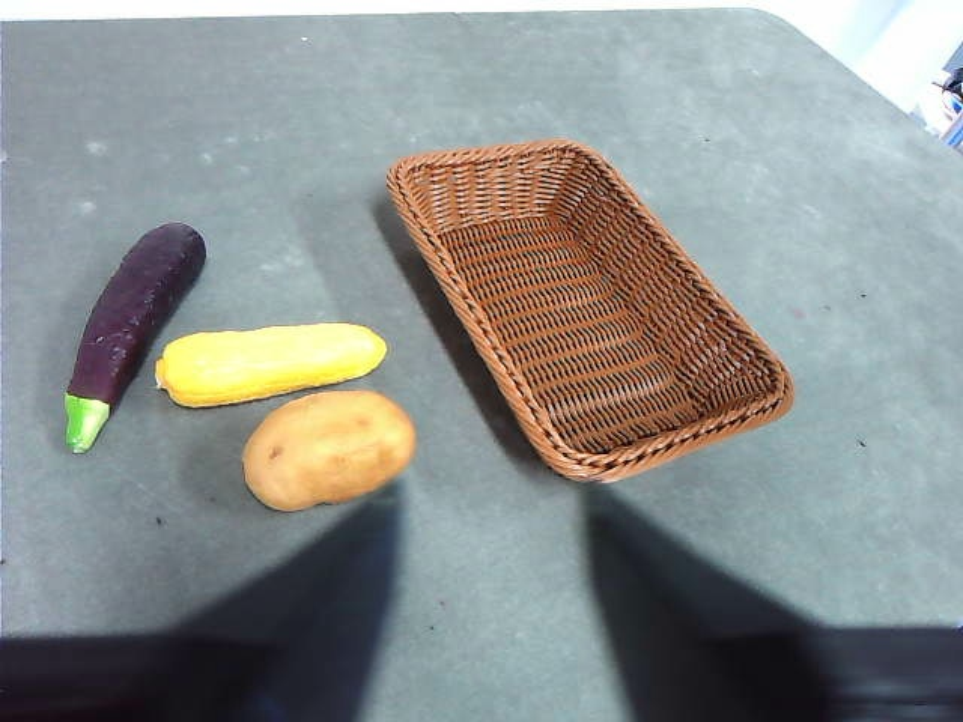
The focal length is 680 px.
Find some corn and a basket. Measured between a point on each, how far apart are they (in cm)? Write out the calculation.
Corn: at (273, 364), depth: about 40.4 cm
Basket: at (589, 310), depth: about 52.8 cm
Difference across the image: about 20.8 cm
Depth difference = 52.8 - 40.4 = 12.4 cm
Distance = sqrt(difference across the image^2 + depth difference^2) = sqrt(20.8^2 + 12.4^2) = 24.2 cm
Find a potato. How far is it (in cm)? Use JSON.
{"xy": [330, 448], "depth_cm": 35.6}
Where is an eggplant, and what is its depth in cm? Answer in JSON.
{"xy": [134, 310], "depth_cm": 40.6}
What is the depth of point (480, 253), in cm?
54.7
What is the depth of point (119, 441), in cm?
38.9
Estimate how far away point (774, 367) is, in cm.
44.9
